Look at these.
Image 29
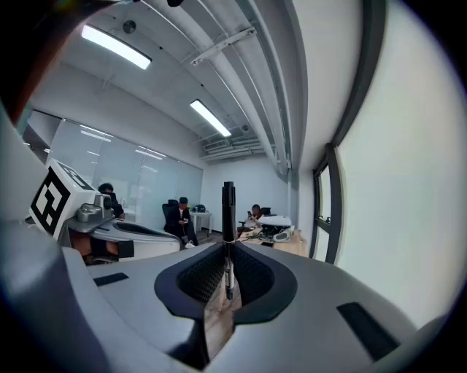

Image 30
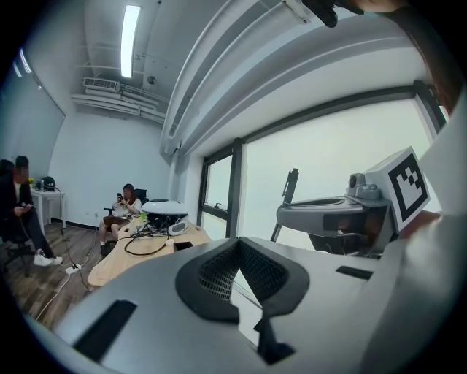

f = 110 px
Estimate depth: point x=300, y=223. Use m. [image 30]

0.12 meters.

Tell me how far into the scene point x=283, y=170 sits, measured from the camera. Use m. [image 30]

0.88 meters.

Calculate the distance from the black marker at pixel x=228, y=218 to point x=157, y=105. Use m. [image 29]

3.42 meters.

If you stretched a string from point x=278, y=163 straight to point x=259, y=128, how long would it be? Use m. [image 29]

1.68 meters.

